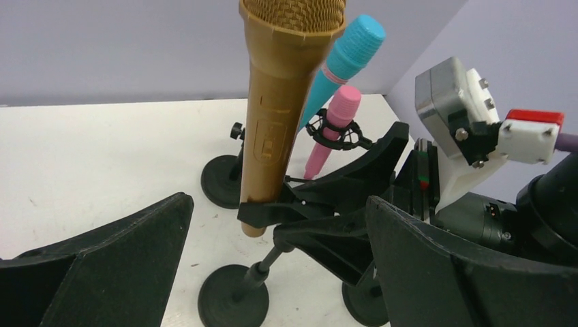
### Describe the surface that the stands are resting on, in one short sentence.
The stands are resting on a plain white tabletop.

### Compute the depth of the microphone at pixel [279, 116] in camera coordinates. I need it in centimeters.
Around 16.5 cm

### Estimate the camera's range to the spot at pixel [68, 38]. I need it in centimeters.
Around 45.8 cm

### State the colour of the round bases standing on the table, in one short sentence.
The round bases are black.

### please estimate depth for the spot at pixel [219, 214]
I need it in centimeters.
Around 53.7 cm

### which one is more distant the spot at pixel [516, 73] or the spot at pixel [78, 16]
The spot at pixel [516, 73]

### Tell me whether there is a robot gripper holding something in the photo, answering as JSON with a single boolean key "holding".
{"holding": true}

